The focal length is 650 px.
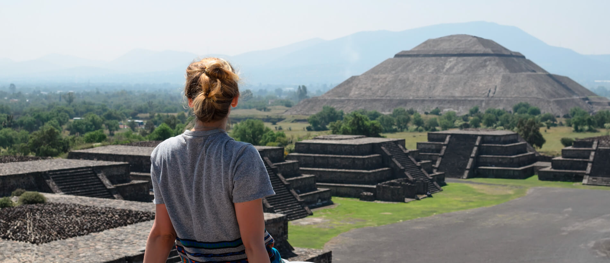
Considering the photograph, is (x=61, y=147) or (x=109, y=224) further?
(x=61, y=147)

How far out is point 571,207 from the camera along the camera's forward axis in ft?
129

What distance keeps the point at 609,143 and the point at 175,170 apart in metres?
57.3

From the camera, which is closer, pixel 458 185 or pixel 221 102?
pixel 221 102

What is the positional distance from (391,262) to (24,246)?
1409cm

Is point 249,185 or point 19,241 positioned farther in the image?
point 19,241

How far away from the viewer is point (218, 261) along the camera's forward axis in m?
4.00

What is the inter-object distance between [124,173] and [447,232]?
17.1 meters

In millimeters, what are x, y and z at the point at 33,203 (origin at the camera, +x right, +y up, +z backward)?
(-10515, -2801, -25000)

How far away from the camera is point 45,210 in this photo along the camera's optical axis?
75.8 feet

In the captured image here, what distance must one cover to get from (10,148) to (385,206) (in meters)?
43.8

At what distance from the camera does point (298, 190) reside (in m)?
40.4

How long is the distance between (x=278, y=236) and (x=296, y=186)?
16.0 m

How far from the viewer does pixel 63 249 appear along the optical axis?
1789 centimetres

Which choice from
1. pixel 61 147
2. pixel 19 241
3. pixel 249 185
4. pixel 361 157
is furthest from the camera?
pixel 61 147

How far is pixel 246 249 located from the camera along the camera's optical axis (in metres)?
3.81

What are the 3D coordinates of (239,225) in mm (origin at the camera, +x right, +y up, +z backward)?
(-382, -556, -3801)

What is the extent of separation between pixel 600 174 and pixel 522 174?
241 inches

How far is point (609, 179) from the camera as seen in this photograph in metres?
50.2

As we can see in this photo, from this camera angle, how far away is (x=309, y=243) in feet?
98.7

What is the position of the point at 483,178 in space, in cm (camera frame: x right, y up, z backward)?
(1533, -400, -5534)

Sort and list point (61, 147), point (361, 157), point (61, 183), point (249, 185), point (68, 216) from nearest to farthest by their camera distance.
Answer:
point (249, 185)
point (68, 216)
point (61, 183)
point (361, 157)
point (61, 147)

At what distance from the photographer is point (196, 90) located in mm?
4000
